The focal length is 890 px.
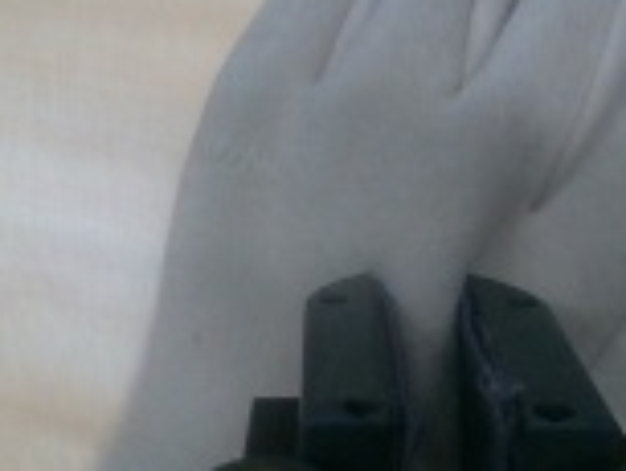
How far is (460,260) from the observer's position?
0.358 feet

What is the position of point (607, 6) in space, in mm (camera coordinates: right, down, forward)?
(42, -32, 127)

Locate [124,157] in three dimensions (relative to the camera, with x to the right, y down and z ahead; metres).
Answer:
(-0.031, -0.012, 0.148)

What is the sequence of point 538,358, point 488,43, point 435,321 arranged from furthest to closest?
point 488,43
point 435,321
point 538,358

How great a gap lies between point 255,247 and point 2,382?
4.5cm

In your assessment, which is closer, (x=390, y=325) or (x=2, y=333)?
(x=390, y=325)

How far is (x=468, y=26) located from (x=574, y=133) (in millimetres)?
25

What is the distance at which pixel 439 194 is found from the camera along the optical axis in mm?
113

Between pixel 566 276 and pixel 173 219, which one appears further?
pixel 173 219

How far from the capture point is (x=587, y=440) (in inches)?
2.82

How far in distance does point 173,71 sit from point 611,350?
88mm

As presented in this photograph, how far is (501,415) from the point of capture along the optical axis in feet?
0.25

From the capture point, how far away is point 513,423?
7.4 centimetres

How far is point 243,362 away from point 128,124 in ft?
0.19

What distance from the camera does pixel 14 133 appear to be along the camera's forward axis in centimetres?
15.3

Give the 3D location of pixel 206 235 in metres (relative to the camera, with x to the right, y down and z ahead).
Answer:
(-0.014, 0.000, 0.123)

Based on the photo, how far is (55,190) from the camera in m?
0.15

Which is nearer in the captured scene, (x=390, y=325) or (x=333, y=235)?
(x=390, y=325)

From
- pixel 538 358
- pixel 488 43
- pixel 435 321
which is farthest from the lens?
pixel 488 43

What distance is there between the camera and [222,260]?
0.12 metres

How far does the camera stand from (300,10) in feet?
0.48

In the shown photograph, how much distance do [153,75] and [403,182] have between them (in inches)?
2.37

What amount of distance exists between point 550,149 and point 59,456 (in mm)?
79
